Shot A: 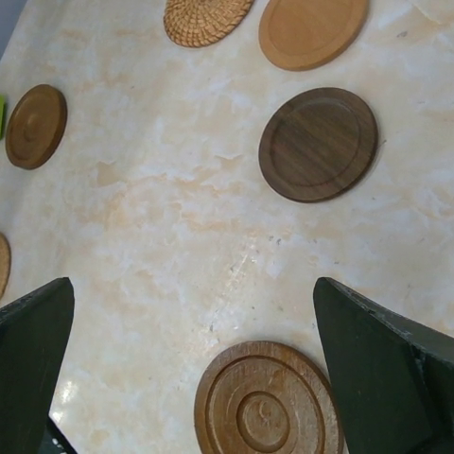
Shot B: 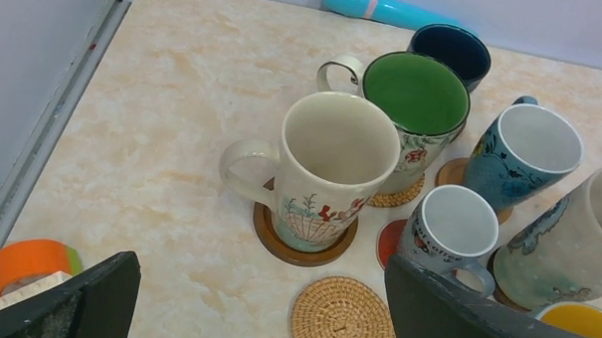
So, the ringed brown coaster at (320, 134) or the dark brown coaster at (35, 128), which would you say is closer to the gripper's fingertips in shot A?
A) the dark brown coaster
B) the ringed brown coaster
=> B) the ringed brown coaster
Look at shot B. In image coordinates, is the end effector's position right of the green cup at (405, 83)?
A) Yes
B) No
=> B) No
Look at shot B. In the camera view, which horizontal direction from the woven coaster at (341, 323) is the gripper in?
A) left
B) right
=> A) left
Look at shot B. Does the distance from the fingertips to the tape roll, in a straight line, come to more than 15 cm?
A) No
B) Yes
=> B) Yes
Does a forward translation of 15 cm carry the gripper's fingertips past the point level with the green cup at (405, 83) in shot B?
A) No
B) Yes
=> A) No
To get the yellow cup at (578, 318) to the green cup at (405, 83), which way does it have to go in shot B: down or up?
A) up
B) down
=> A) up
